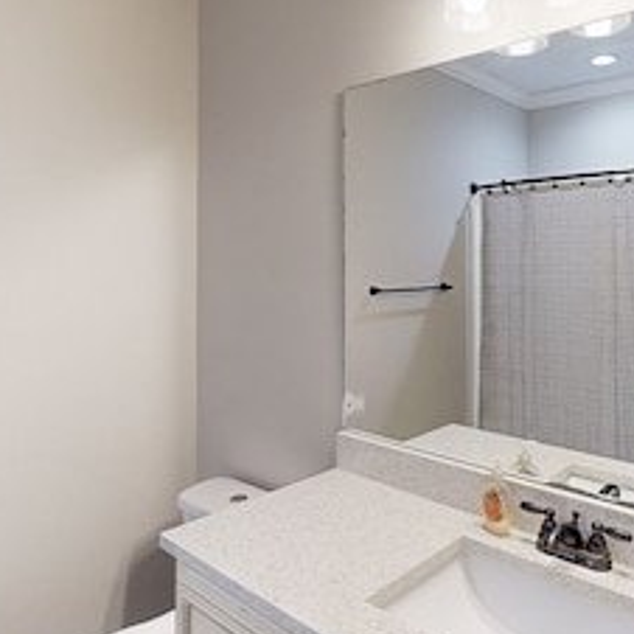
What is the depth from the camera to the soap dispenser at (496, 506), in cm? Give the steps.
Edge pixels: (493, 469), (499, 535)
Actual size across the view ≈ 13.3 cm
Size in the image = √((499 − 493)² + (535 − 469)²) = 66 px
Focal length ≈ 650 px
Depth = focal length × actual size / size in the image = 650 × 13.3 / 66 = 131.0 cm
